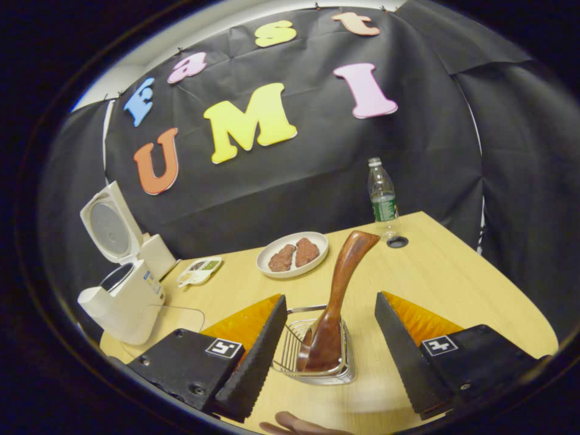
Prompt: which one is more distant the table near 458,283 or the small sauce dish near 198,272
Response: small sauce dish

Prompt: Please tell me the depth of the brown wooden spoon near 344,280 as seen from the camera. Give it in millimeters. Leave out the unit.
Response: 163

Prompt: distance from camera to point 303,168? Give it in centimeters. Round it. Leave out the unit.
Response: 66

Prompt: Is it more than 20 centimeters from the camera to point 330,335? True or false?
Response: False.

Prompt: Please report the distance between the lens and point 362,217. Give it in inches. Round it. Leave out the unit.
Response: 27

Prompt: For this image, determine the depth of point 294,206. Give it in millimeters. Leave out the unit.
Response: 711

